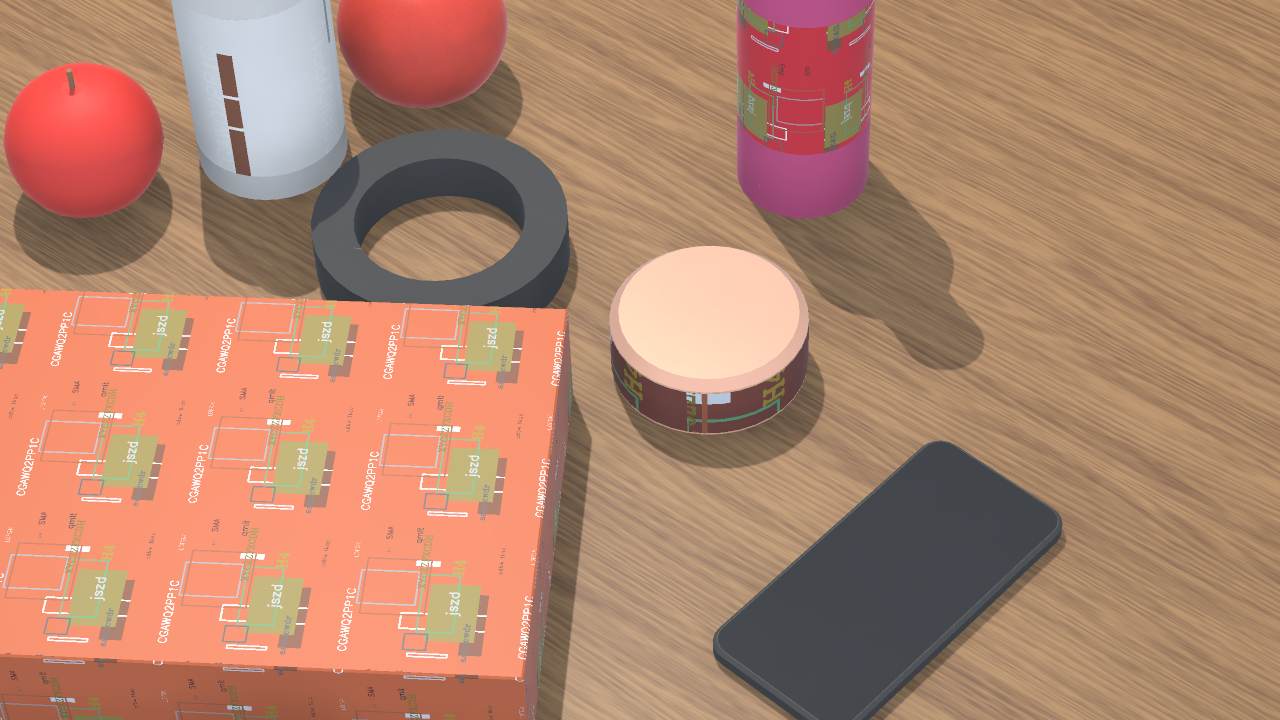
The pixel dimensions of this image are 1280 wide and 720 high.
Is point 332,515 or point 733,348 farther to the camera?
point 733,348

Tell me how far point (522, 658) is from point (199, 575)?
5.26 inches

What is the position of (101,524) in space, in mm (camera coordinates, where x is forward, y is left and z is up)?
(1246, 213, -65)

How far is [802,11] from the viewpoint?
133.2 cm

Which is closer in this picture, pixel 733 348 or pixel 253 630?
pixel 253 630

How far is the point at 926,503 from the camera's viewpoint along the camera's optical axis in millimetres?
1302

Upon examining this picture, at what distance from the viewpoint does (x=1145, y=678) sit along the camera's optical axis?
1.250 metres

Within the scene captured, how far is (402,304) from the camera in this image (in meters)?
1.321

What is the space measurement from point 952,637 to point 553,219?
273 millimetres

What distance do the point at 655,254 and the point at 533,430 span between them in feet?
0.544

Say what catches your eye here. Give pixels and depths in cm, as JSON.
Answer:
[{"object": "can", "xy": [709, 339], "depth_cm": 133.0}]

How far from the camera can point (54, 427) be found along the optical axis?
4.201 feet

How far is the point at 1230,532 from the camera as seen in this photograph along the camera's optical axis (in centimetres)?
129.8

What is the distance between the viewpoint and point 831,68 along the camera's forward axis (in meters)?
1.359

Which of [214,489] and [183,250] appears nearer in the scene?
[214,489]

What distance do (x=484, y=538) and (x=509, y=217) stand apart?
23.6 cm

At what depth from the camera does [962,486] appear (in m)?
1.308

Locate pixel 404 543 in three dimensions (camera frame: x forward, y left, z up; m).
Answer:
(1.236, 0.092, -0.072)
